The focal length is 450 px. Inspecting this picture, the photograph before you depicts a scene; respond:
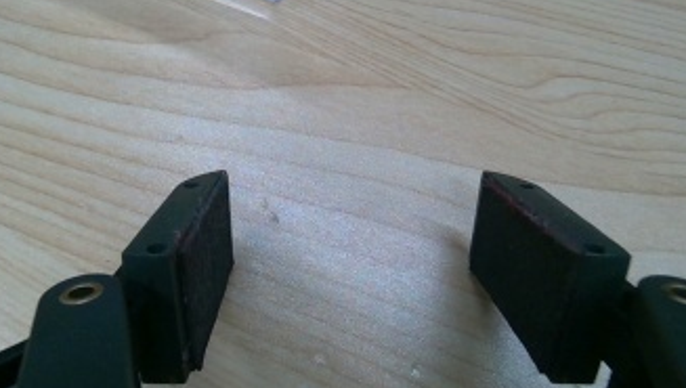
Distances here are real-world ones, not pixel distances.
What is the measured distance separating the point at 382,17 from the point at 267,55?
41 mm

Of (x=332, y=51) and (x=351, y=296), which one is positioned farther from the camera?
(x=332, y=51)

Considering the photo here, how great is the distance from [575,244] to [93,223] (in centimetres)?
10.3

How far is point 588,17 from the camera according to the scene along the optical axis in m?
0.154

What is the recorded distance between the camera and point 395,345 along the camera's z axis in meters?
0.099

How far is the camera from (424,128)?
0.128 m

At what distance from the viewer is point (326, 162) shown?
120 mm

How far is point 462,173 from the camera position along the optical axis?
122mm

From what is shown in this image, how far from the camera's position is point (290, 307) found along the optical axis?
0.101 meters

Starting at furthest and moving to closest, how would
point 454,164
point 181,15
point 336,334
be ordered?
point 181,15 > point 454,164 > point 336,334

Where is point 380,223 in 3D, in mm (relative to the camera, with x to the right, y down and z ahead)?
(9, 7, 113)

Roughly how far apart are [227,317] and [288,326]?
0.54 inches

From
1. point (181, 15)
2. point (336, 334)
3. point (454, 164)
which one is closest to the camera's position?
point (336, 334)

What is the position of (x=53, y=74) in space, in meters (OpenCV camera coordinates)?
(-0.087, -0.036, 0.129)

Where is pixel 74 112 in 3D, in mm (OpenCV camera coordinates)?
(-77, -23, 123)

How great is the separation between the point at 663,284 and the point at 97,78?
14.2 centimetres

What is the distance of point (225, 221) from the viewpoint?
86mm

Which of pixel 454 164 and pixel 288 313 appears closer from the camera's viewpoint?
pixel 288 313

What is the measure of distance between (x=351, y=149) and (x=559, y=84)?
0.067m

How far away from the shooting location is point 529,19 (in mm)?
152

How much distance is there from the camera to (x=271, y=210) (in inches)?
4.43

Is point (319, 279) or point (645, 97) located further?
point (645, 97)

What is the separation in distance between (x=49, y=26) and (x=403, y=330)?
0.467 feet
